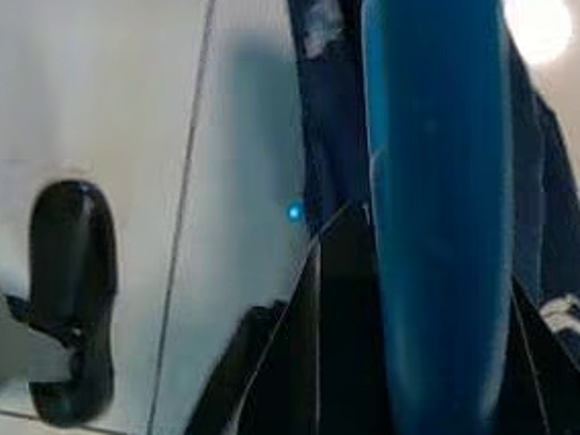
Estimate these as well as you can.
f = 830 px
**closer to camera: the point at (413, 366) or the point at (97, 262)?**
the point at (413, 366)

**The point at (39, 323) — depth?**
~24.1 inches

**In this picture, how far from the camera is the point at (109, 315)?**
~27.1 inches

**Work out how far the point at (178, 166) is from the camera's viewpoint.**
~25.6 inches

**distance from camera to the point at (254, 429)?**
~2.9 inches

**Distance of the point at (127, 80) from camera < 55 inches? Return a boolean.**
true

